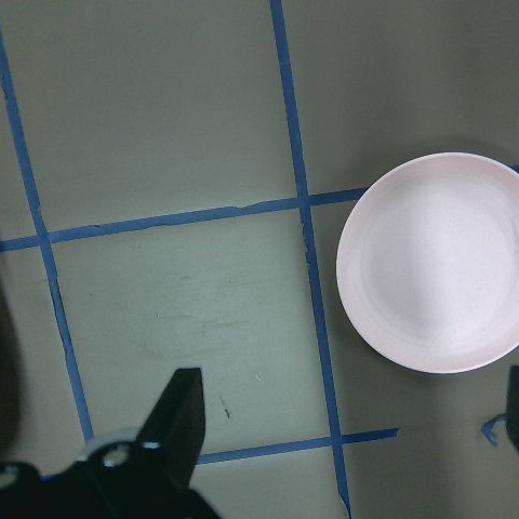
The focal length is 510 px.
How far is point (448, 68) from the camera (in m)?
0.444
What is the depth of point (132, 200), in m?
0.457
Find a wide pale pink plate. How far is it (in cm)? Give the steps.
Location: (447, 265)
Edge pixels: (448, 154), (448, 372)
Size in the image = 372 − 154 = 218 px
True size ≈ 19.8 cm
Depth = focal length × true size ÷ size in the image = 510 × 19.8 ÷ 218 = 46.3 cm
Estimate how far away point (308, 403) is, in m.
0.497
